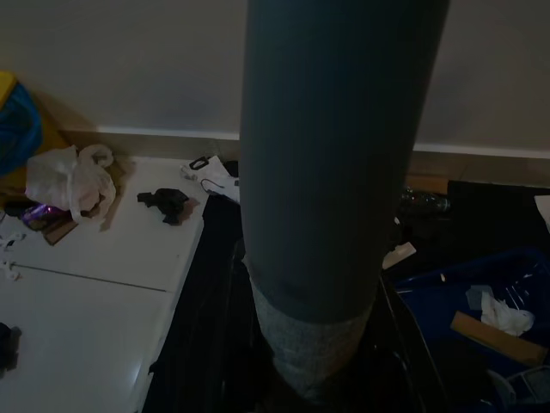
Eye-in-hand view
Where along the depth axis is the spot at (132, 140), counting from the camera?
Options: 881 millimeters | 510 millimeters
881 millimeters
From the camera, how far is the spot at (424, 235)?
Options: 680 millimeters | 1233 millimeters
680 millimeters
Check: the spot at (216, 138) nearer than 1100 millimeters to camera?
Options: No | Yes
Yes
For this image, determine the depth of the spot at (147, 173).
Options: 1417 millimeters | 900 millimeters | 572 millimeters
900 millimeters
